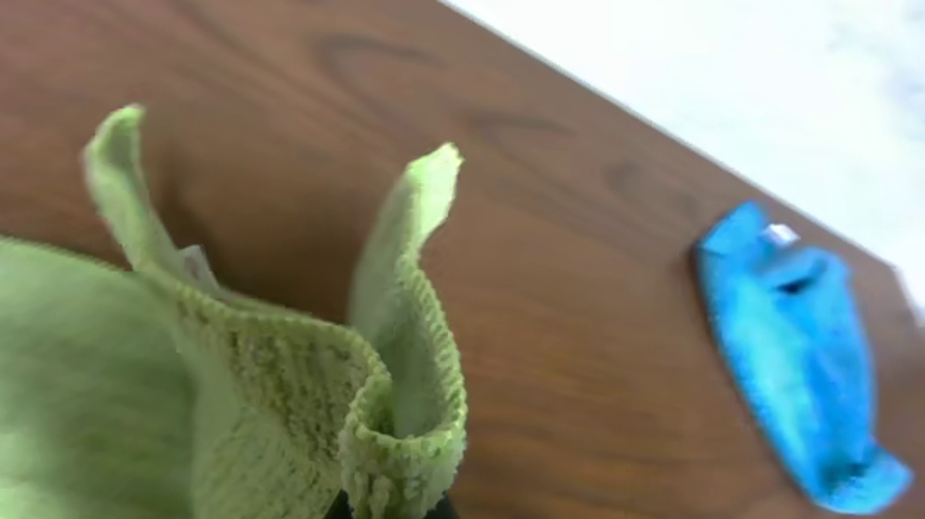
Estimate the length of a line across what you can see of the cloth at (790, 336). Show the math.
Real size ≈ 27.0 cm
Edges: (750, 204), (845, 512)
Size in pixels = sqrt((845 - 750)^2 + (512 - 204)^2) = 322 px
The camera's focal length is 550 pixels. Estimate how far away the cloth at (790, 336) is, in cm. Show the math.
Distance = focal length * real size / size in pixels = 550 * 27.0 / 322 = 46.1 cm
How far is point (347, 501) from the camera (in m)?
0.077
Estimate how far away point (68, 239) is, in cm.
20.0
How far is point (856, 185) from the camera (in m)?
0.567
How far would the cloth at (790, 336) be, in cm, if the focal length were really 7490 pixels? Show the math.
Distance = focal length * real size / size in pixels = 7490 * 27.0 / 322 = 628.0 cm
